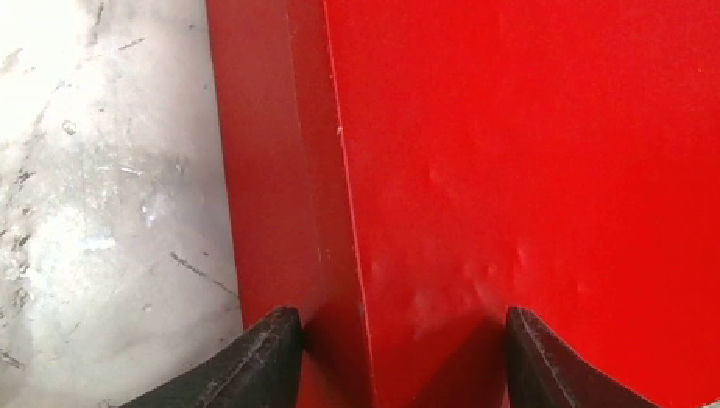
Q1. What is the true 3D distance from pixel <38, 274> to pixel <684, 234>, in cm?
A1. 16.9

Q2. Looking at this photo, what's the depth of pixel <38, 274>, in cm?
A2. 16.6

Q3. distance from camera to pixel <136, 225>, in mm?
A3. 179

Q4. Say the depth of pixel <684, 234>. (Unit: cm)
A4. 18.4

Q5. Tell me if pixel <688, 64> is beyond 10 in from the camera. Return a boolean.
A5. false

